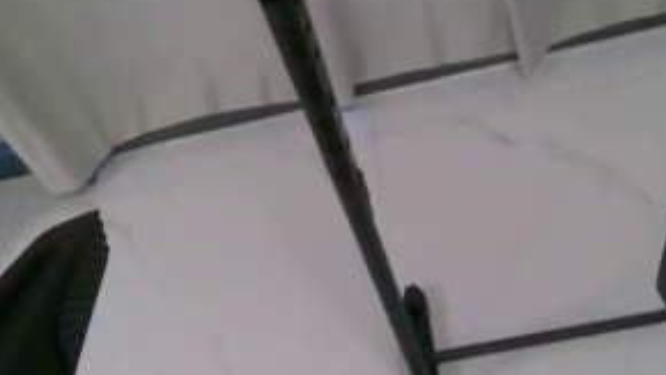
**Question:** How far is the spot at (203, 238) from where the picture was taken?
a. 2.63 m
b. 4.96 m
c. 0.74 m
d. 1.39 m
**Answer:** d

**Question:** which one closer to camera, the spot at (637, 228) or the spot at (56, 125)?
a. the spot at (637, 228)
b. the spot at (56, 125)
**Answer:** a

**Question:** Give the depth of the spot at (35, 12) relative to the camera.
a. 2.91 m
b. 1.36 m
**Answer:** b

